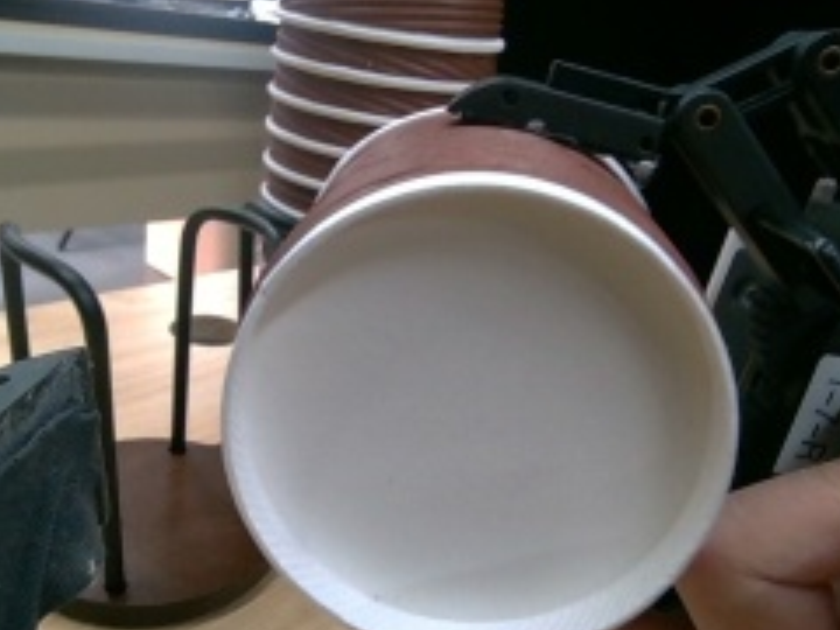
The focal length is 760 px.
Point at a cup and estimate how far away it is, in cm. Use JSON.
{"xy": [477, 386], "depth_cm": 9.6}
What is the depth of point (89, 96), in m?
1.535
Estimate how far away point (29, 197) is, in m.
1.523
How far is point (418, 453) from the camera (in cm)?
9.8
